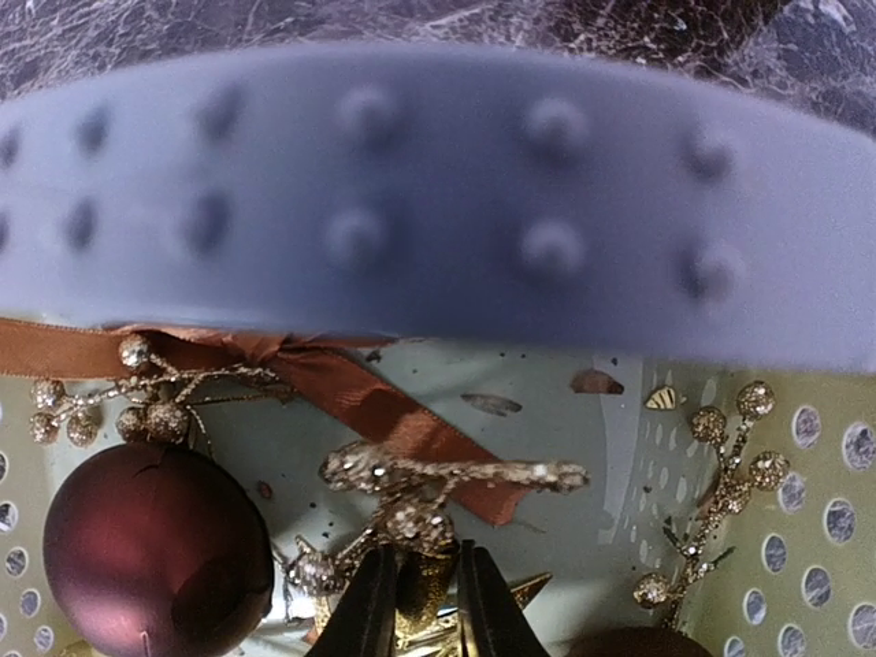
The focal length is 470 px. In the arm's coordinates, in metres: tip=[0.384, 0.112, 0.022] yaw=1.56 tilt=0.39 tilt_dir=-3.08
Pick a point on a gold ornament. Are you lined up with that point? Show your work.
Gold ornament: at (756, 400)
Where the gripper would land: (428, 555)
Error right in the picture ≈ 0.073 m
Error up in the picture ≈ 0.037 m
Picture right, in the arm's axes = (cos(yaw), sin(yaw)) = (cos(1.56), sin(1.56)) = (0.011, 1.000)
Picture up, in the arm's axes = (-sin(yaw), cos(yaw)) = (-1.000, 0.011)
Move = error right × picture right + error up × picture up = 0.073 × (0.011, 1.000) + 0.037 × (-1.000, 0.011) = (-0.036, 0.073) m
Target = tip + move = (0.384, 0.112) + (-0.036, 0.073) = (0.348, 0.185) m
Length of the move = √((-0.036)² + 0.073²) = 0.081 m
Lined up (within 0.02 m)? 0.081 ≥ 0.02, so no
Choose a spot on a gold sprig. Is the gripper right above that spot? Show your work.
Gold sprig: at (654, 591)
Where the gripper would land: (428, 555)
Error right in the picture ≈ 0.054 m
Error up in the picture ≈ -0.010 m
Picture right, in the arm's axes = (cos(yaw), sin(yaw)) = (cos(1.56), sin(1.56)) = (0.011, 1.000)
Picture up, in the arm's axes = (-sin(yaw), cos(yaw)) = (-1.000, 0.011)
Move = error right × picture right + error up × picture up = 0.054 × (0.011, 1.000) + (-0.010) × (-1.000, 0.011) = (0.011, 0.054) m
Target = tip + move = (0.384, 0.112) + (0.011, 0.054) = (0.395, 0.166) m
Length of the move = √(0.011² + 0.054²) = 0.055 m
Lined up (within 0.02 m)? 0.055 ≥ 0.02, so no
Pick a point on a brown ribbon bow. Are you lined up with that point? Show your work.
Brown ribbon bow: at (323, 372)
Where the gripper would land: (428, 555)
Error right in the picture ≈ -0.021 m
Error up in the picture ≈ 0.044 m
Picture right, in the arm's axes = (cos(yaw), sin(yaw)) = (cos(1.56), sin(1.56)) = (0.011, 1.000)
Picture up, in the arm's axes = (-sin(yaw), cos(yaw)) = (-1.000, 0.011)
Move = error right × picture right + error up × picture up = -0.021 × (0.011, 1.000) + 0.044 × (-1.000, 0.011) = (-0.044, -0.021) m
Target = tip + move = (0.384, 0.112) + (-0.044, -0.021) = (0.340, 0.091) m
Length of the move = √((-0.044)² + (-0.021)²) = 0.049 m
Lined up (within 0.02 m)? 0.049 ≥ 0.02, so no
